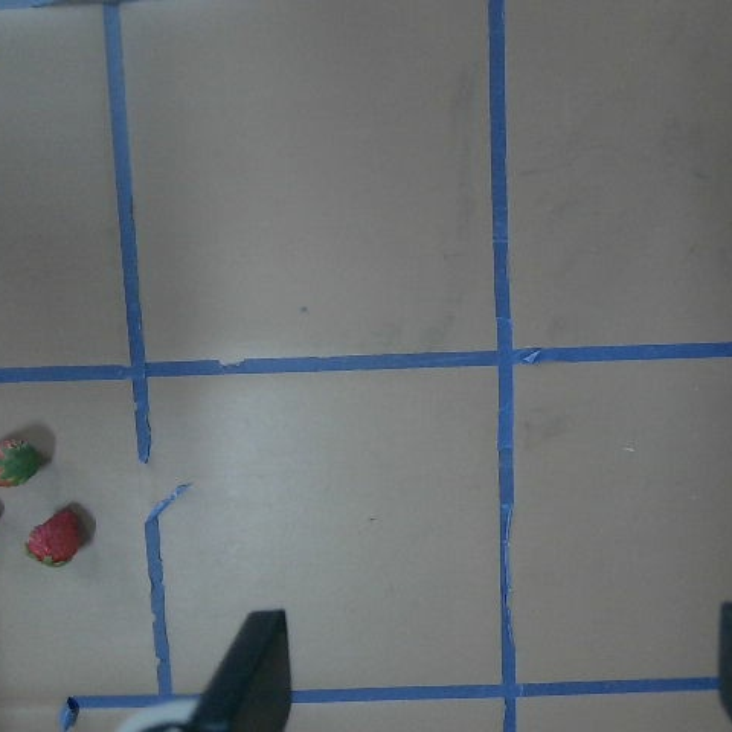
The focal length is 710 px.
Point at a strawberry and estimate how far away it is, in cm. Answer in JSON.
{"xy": [55, 540], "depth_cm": 46.0}
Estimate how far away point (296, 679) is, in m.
0.499
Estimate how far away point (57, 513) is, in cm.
48.2
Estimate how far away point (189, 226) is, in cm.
46.0
